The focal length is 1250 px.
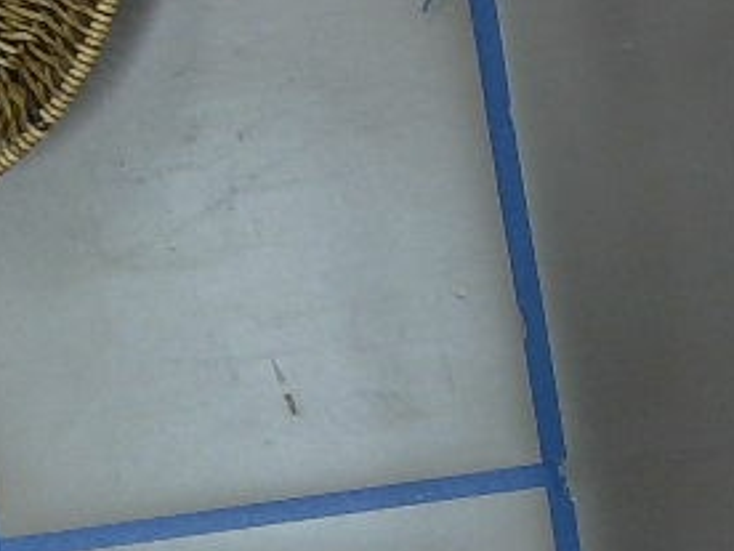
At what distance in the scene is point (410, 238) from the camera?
49.0 cm

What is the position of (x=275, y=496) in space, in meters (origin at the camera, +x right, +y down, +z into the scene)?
(-0.038, 0.091, 0.524)

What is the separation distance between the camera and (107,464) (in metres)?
0.53

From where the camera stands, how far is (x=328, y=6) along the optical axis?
1.535 feet

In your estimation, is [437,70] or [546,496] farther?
[546,496]

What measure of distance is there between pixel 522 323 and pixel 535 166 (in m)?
0.06

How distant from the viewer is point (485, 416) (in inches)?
19.97

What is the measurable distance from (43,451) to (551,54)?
0.869 feet

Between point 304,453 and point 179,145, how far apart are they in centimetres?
13.7

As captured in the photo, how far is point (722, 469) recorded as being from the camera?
1.658ft

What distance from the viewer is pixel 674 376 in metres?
0.50

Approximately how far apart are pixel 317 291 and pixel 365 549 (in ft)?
0.37

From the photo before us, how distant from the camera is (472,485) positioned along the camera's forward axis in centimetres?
51.6

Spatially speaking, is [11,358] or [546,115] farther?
[11,358]

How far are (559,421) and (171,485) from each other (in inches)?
6.41

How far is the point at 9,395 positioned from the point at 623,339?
252 mm

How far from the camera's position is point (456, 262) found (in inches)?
19.32

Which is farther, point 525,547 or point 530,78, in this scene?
point 525,547

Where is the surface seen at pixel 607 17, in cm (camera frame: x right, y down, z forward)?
(9.1, -9.7, 46.1)

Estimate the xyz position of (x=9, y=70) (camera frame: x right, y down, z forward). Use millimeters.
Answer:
(-138, -79, 476)

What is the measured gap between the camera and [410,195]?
0.48 metres
